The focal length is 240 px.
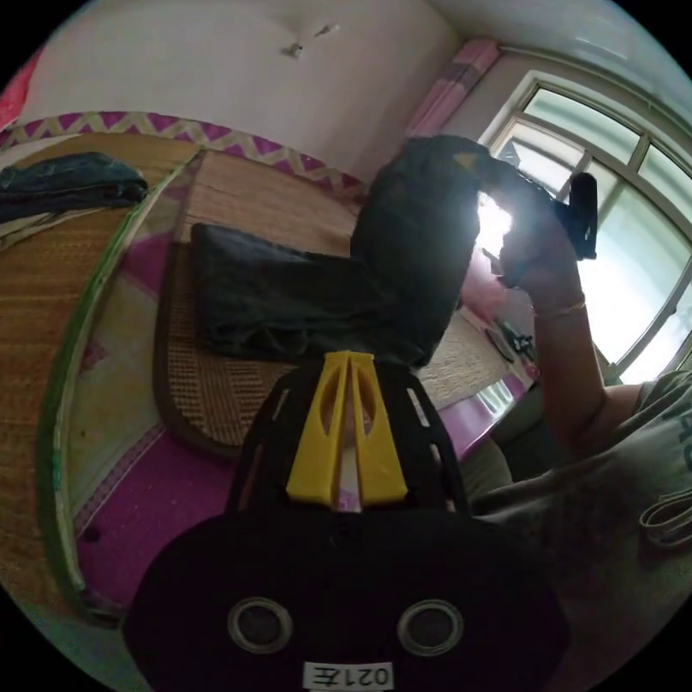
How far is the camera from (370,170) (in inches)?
69.68

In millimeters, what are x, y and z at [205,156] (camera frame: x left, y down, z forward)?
(736, -980, 899)

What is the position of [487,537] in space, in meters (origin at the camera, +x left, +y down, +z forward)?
(-0.034, 0.046, 0.041)

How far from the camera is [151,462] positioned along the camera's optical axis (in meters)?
0.13

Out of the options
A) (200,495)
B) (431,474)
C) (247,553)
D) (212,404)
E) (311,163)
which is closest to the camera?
(247,553)

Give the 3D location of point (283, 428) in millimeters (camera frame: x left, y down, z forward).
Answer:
(22, 29, 80)

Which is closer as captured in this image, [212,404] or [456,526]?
[456,526]

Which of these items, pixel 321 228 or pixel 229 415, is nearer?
pixel 229 415

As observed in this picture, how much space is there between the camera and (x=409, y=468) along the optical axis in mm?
66

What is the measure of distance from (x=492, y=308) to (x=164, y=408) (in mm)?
1254

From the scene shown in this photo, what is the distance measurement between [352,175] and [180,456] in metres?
2.22

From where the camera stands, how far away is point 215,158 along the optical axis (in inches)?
37.58

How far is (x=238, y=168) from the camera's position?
948 mm

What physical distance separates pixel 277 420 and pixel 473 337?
2.614 ft

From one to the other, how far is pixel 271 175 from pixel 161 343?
132.9cm

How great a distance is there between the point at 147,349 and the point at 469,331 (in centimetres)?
85.4

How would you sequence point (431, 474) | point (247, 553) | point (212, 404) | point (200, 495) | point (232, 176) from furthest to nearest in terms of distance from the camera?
point (232, 176) > point (212, 404) > point (200, 495) > point (431, 474) > point (247, 553)

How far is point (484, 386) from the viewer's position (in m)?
0.52

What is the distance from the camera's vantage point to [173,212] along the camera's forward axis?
0.39 m

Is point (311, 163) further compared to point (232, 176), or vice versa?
point (311, 163)

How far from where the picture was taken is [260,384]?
226mm

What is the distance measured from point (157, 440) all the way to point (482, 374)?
65.5 centimetres

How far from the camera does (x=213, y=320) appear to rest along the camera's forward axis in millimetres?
230
